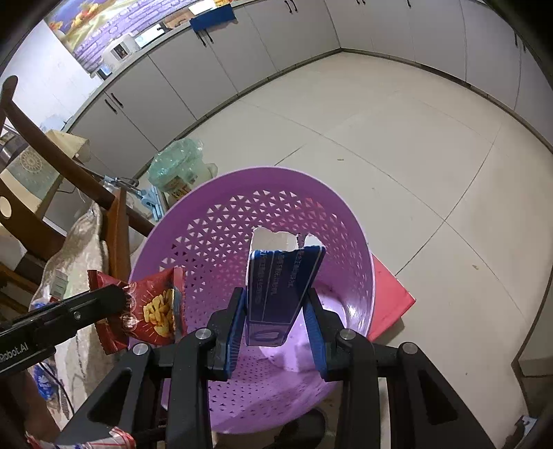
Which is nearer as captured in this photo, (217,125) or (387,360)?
(387,360)

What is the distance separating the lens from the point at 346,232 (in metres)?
0.158

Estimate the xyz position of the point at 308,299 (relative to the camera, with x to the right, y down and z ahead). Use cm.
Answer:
(1.9, 3.2, 10.8)

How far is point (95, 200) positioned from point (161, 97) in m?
1.256

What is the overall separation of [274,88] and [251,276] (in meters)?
1.587

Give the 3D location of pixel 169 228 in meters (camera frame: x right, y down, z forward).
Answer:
(-0.110, -0.010, 0.208)

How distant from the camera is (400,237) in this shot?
0.510m

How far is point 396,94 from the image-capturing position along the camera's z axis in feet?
2.643

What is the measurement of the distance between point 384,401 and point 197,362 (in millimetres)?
521

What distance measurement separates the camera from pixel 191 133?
133.8 cm

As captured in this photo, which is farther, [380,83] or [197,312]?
[380,83]

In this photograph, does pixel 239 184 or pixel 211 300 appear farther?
pixel 211 300

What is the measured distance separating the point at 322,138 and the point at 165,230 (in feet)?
2.607

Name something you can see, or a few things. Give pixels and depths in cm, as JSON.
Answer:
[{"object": "blue carton", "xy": [282, 294], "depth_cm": 10.4}, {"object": "basket", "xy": [346, 214], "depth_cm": 13.8}]

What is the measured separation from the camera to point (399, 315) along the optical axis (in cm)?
29.4

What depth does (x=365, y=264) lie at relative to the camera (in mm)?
121

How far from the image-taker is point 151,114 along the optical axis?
110.3cm

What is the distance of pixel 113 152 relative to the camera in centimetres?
111.0
